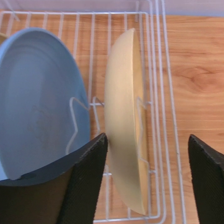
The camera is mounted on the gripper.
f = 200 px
- viewer distance to pixel x=60, y=198: 3.0 inches
- farther-by pixel x=142, y=69 vs pixel x=123, y=205: 2.8 inches
- camera depth of pixel x=218, y=42: 15.2 inches
- pixel x=170, y=81 distance to camera: 14.2 inches
- viewer distance to pixel x=53, y=176: 3.1 inches
- camera range to pixel x=170, y=161: 12.6 inches
